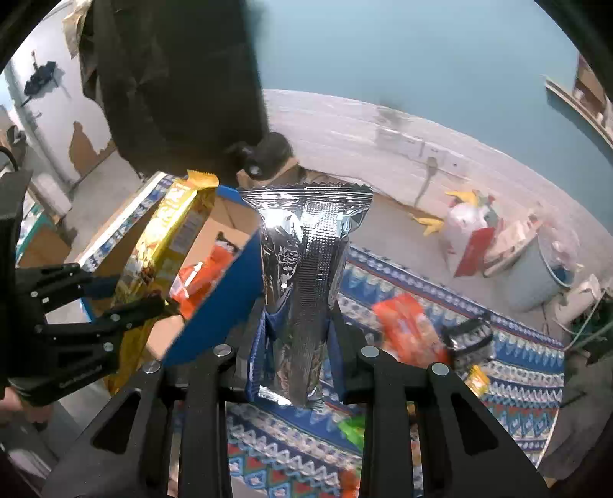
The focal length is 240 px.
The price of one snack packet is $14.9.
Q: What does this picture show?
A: Black robotic grippers work over a blue patterned cloth, with a shiny silver packet in the middle, a gold packet by an open box on the left, and other colourful packets lying around.
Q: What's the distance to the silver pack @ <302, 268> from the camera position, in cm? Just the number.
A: 9.1
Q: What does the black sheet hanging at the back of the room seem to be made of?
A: Fabric or plastic sheeting
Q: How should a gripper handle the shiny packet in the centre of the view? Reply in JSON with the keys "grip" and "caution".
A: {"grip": "hold it gently from both sides", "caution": "avoid squeezing hard, as the thin wrapping could crumple or tear"}
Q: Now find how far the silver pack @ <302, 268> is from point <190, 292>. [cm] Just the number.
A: 26.1
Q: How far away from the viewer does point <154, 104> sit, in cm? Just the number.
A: 50.9
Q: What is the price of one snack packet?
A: One snack packet costs $14.9.
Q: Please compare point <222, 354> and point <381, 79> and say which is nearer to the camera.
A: point <222, 354>
